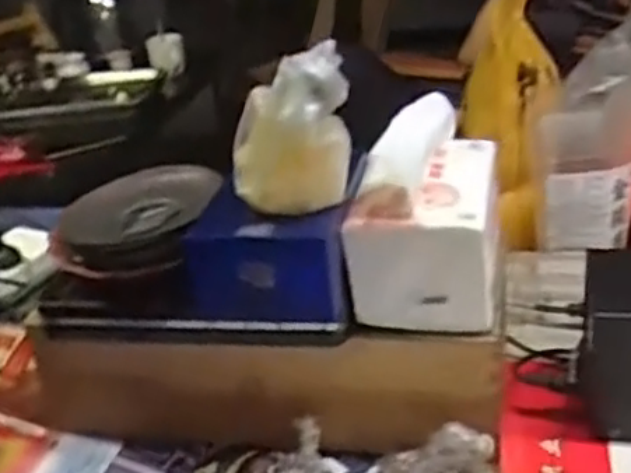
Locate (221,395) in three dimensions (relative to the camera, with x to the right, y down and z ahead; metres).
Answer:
(-0.068, 0.114, 0.636)

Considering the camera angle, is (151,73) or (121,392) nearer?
(121,392)

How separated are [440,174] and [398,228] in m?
0.06

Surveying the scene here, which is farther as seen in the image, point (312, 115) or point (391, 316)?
point (391, 316)

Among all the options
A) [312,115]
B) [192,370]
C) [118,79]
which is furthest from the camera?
[118,79]

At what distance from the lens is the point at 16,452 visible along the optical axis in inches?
26.26

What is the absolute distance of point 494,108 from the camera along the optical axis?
902 millimetres

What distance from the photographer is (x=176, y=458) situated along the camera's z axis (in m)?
0.64

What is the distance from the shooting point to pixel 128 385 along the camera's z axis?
0.66 meters

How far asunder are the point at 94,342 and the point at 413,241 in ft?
0.82

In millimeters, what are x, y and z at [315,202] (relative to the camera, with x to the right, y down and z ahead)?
(0, -21, 540)

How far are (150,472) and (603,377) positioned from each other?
331 millimetres

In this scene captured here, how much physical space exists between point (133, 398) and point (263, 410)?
0.357 ft

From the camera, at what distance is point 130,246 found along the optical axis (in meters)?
0.61

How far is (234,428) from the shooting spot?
64.4 centimetres

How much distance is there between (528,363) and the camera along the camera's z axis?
674 mm

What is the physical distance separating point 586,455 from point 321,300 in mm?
221

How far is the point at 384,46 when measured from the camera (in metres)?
2.47

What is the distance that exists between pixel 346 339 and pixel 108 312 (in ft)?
0.56

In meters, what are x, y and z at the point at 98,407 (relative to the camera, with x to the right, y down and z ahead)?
(-0.167, 0.132, 0.675)

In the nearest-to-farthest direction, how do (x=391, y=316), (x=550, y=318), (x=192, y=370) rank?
(x=391, y=316) → (x=192, y=370) → (x=550, y=318)

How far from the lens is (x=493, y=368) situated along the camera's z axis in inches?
22.08

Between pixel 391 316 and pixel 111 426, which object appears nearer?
pixel 391 316
